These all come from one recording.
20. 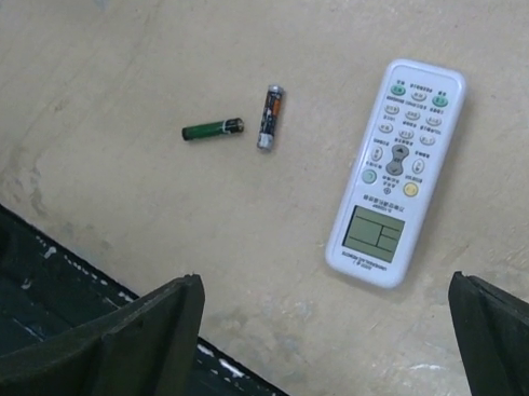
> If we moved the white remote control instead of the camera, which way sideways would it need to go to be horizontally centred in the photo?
Left
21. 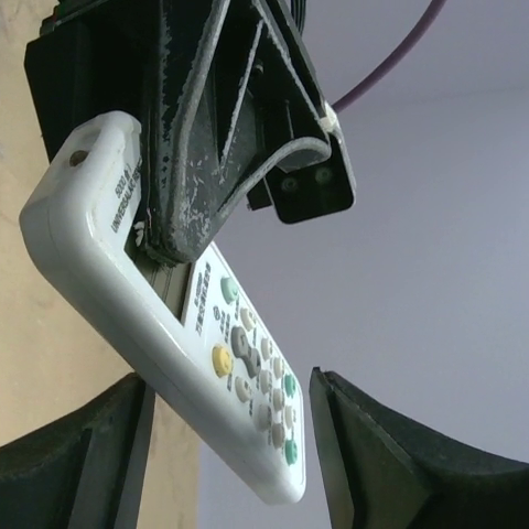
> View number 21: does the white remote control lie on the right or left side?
Left
